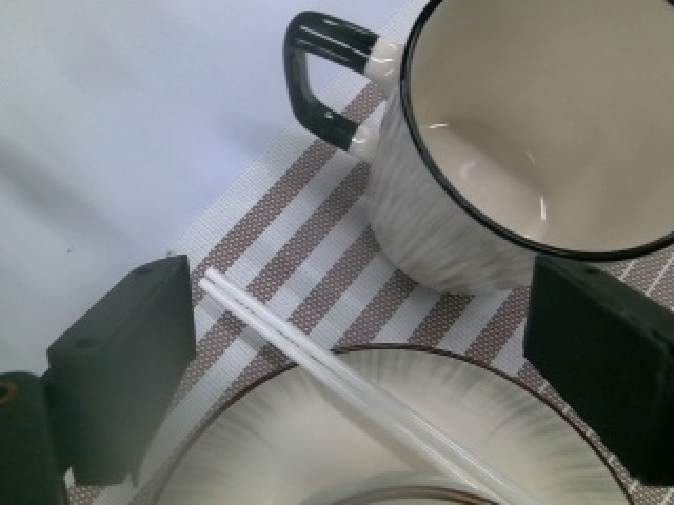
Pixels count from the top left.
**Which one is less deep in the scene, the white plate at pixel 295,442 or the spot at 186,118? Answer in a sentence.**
Between the white plate at pixel 295,442 and the spot at 186,118, the one that comes first in depth is the white plate at pixel 295,442.

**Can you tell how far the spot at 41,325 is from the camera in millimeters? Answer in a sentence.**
The spot at 41,325 lies at roughly 194 mm from the camera.

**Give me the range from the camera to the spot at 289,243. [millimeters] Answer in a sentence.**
The distance from the camera to the spot at 289,243 is 207 mm.

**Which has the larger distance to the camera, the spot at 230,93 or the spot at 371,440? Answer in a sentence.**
Between the spot at 230,93 and the spot at 371,440, the object deeper in the scene is the spot at 230,93.

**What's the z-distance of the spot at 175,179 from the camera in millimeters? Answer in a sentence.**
From the lens, the spot at 175,179 is about 211 mm away.

